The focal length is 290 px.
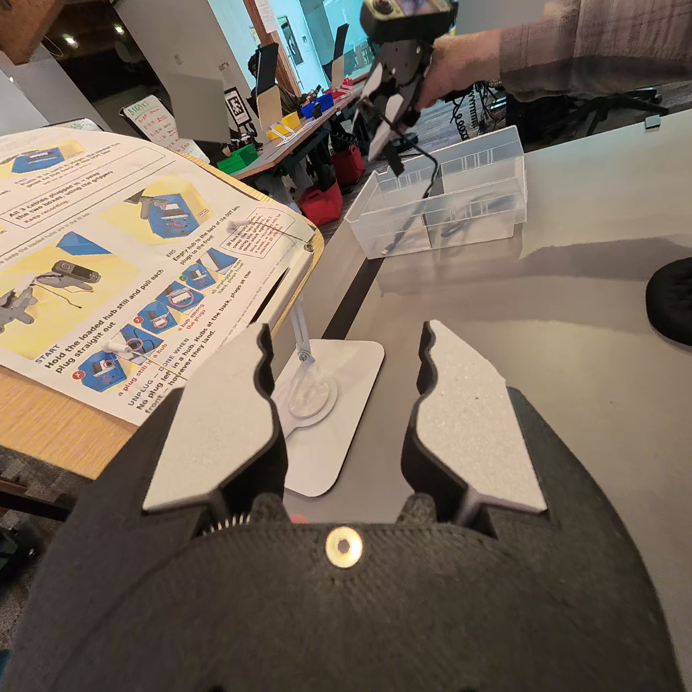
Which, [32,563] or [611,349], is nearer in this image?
[611,349]

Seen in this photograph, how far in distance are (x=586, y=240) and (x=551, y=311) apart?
5.91 inches

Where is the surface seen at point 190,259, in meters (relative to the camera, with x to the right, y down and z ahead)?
(-0.153, -0.085, 0.286)

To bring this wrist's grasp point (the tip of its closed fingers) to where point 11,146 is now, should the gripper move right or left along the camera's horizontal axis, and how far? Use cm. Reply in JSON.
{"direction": "left", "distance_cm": 38.9}

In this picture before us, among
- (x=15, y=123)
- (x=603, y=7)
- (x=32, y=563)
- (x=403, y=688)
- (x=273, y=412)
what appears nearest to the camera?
(x=403, y=688)

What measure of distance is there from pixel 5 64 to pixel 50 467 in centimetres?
689.8

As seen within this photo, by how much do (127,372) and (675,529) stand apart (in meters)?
0.41

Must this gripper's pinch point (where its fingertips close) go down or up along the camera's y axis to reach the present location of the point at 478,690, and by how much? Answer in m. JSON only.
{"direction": "down", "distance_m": 0.054}

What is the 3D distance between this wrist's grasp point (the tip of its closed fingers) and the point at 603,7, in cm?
43.6

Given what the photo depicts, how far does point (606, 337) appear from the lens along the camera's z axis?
31.4 centimetres

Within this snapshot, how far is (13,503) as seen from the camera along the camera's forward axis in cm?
124.2

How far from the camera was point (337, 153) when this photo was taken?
3197 millimetres

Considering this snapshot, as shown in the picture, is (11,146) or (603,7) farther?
(11,146)

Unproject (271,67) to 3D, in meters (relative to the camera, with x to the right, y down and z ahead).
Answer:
(-0.536, -2.002, 2.090)

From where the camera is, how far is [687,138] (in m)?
0.47

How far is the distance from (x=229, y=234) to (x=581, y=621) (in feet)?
1.18

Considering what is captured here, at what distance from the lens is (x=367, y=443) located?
0.34m

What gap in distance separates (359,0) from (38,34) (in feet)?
15.96

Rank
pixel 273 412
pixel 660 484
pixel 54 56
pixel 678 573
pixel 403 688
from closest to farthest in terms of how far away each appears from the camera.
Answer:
pixel 403 688 < pixel 273 412 < pixel 678 573 < pixel 660 484 < pixel 54 56

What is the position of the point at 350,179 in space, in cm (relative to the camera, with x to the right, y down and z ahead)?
(5.5, -188.3, 328.6)

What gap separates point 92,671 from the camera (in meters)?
0.04

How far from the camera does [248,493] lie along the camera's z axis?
0.220 feet

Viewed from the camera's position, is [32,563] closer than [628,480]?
No

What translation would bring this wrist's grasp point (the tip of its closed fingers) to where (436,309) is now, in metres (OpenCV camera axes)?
(0.136, -0.044, 0.298)

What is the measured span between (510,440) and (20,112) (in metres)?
5.14

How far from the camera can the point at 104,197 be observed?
286mm

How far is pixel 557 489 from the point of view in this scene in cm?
6.1
